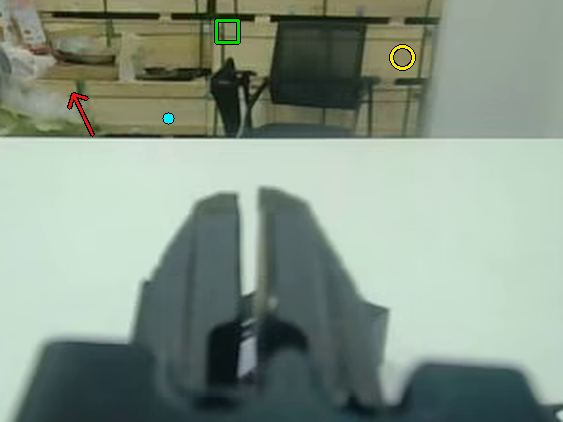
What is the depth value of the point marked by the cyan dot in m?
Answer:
~2.6 m
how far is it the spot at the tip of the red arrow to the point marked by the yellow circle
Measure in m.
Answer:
~1.5 m
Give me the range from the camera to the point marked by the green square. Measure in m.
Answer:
~2.6 m
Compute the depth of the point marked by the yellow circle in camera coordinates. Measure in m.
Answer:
~2.6 m
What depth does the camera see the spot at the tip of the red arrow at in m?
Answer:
~2.5 m
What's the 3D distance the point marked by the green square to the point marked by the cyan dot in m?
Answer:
~0.5 m
